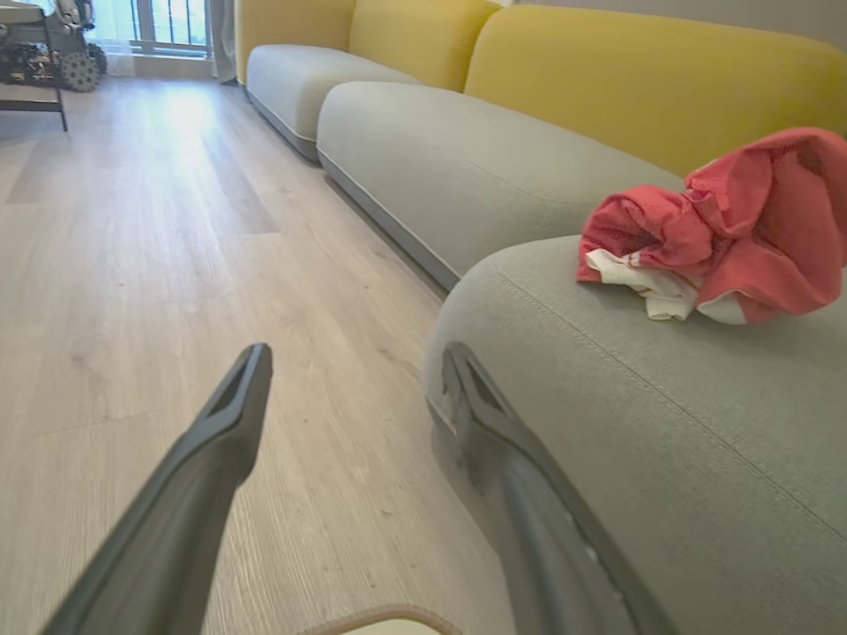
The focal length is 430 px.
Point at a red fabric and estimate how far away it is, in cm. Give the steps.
Location: (757, 230)
Opposite edges: (698, 169), (755, 321)
Size in the image = √((755 − 698)² + (321 − 169)²) = 162 px
Actual size ≈ 14.8 cm
Distance from the camera = focal length × actual size ÷ size in the image = 430 × 14.8 ÷ 162 = 39.3 cm
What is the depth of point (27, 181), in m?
1.357
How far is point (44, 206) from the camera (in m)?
1.233
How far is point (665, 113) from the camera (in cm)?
105.4
